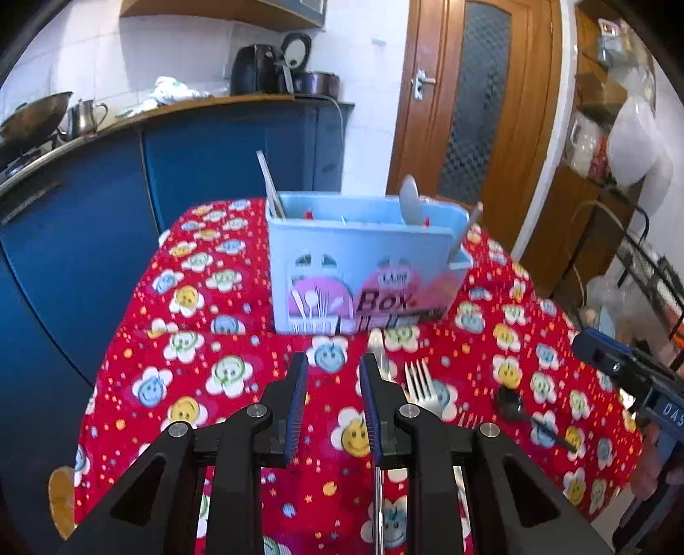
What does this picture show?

It shows an open black gripper facing a light blue cutlery box and some loose utensils on a red flowery tablecloth in a kitchen.

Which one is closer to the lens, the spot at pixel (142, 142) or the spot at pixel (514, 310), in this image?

the spot at pixel (514, 310)

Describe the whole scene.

A light blue utensil box stands on a table covered with a red cloth patterned with smiling flowers, and loose cutlery including a fork lies in front of it. Behind the table are blue kitchen cabinets, a counter with cookware and a wooden door with a patterned glass panel. Black gripper jaws reach in from the bottom, and part of another black device is seen at the right near a person's hand.

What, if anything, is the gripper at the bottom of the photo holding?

It is not holding anything; its jaws are open.

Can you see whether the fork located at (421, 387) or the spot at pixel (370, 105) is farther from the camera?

the spot at pixel (370, 105)

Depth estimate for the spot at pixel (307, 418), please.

roughly 7.0 in

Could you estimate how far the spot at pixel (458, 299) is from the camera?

roughly 12.7 in

